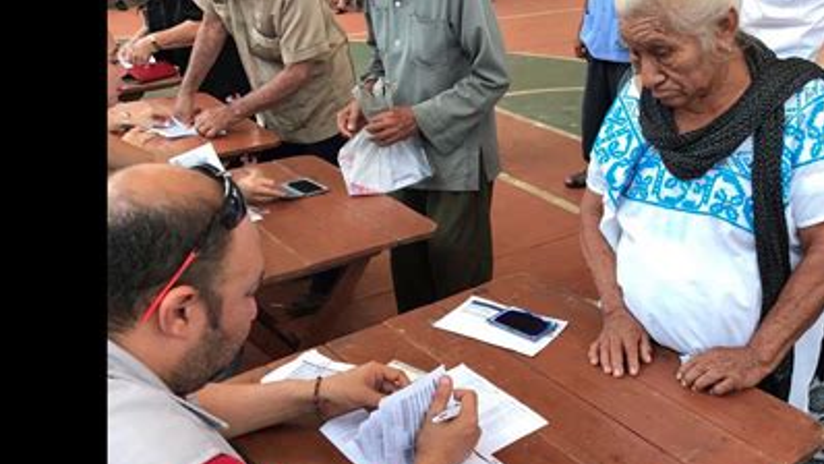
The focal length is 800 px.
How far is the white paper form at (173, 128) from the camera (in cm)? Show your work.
Edges: (152, 132), (191, 124)
Actual size ≈ 17.0 cm
Size in the image = √((191 − 152)² + (132 − 124)²) = 40 px
Depth = focal length × actual size ÷ size in the image = 800 × 17.0 ÷ 40 = 340.0 cm
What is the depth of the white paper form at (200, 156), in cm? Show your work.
Edges: (168, 160), (224, 165)
Actual size ≈ 18.2 cm
Size in the image = √((224 − 168)² + (165 − 160)²) = 56 px
Depth = focal length × actual size ÷ size in the image = 800 × 18.2 ÷ 56 = 260.0 cm
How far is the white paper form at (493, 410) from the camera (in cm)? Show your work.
Edges: (461, 363), (507, 446)
Actual size ≈ 19.1 cm
Size in the image = √((507 − 461)² + (446 − 363)²) = 95 px
Depth = focal length × actual size ÷ size in the image = 800 × 19.1 ÷ 95 = 160.8 cm
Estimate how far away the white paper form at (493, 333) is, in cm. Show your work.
Edges: (432, 325), (567, 322)
Actual size ≈ 32.5 cm
Size in the image = √((567 − 432)² + (325 − 322)²) = 135 px
Depth = focal length × actual size ÷ size in the image = 800 × 32.5 ÷ 135 = 192.6 cm
